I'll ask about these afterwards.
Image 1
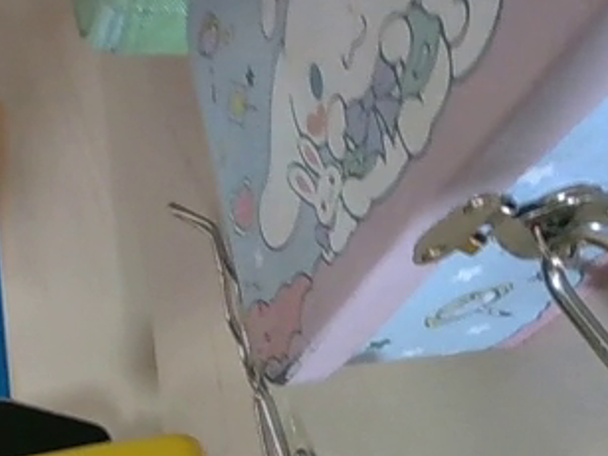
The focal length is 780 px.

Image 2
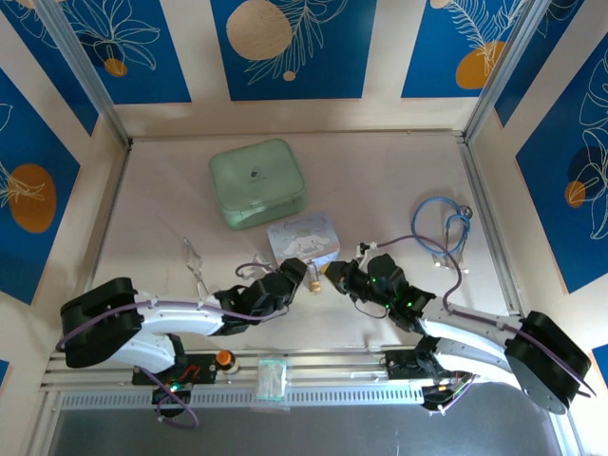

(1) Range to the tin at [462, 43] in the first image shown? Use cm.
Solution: 11.5
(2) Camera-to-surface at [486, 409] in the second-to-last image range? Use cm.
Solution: 23.7
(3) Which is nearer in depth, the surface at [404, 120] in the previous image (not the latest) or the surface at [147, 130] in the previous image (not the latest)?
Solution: surface at [404, 120] in the previous image (not the latest)
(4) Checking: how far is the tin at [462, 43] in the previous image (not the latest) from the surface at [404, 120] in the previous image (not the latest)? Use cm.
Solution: 1.9
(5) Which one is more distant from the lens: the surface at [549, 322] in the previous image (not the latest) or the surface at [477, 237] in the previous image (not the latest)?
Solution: surface at [549, 322] in the previous image (not the latest)
